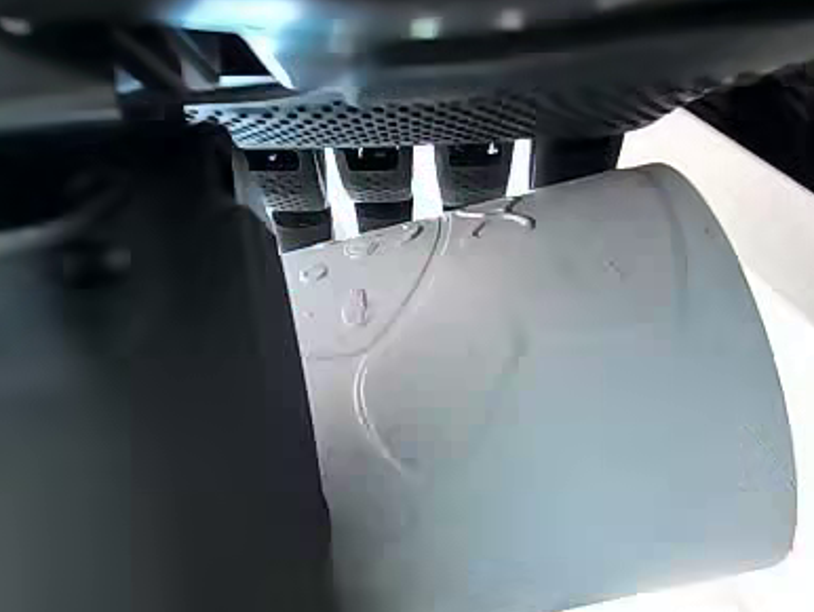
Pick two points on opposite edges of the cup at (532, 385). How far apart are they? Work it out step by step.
Actual span: about 5.9 cm
Opposite edges: (492, 203), (582, 604)
Span in the image = sqrt((582 - 492)^2 + (604 - 203)^2) = 411 px
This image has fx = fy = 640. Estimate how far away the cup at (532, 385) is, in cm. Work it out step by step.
Depth = focal length * actual span / span in the image = 640 * 5.9 / 411 = 9.2 cm
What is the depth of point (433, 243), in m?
0.10
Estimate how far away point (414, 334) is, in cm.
9.1
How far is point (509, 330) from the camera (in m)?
0.09
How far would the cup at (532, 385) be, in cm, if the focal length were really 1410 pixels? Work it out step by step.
Depth = focal length * actual span / span in the image = 1410 * 5.9 / 411 = 20.2 cm
